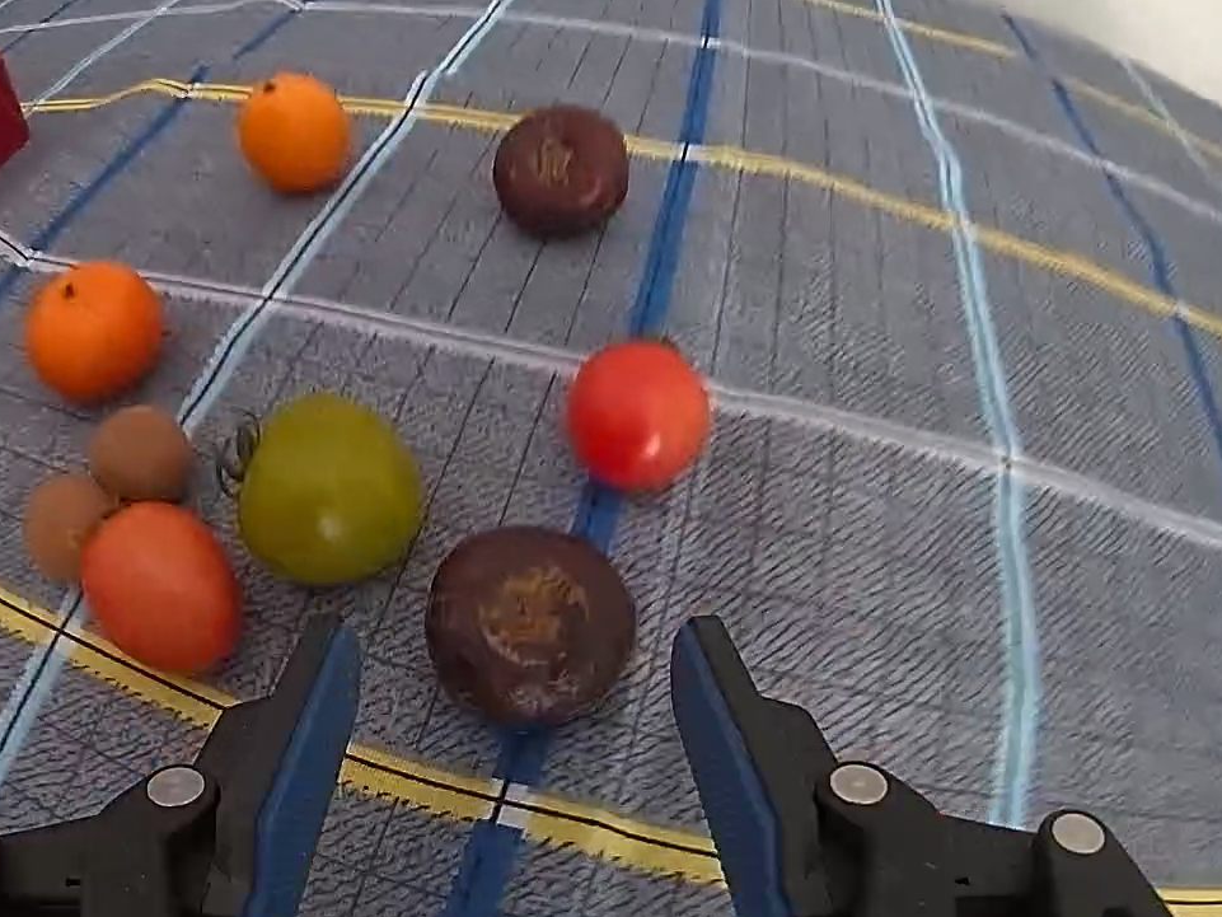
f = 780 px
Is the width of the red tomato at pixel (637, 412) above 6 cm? No
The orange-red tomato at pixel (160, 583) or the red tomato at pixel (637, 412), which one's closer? The orange-red tomato
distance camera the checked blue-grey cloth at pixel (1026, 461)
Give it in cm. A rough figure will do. Approximately 18 cm
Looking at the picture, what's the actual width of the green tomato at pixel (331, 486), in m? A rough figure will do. Approximately 0.04 m
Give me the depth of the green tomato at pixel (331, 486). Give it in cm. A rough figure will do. Approximately 14 cm
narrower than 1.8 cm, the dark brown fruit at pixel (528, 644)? No
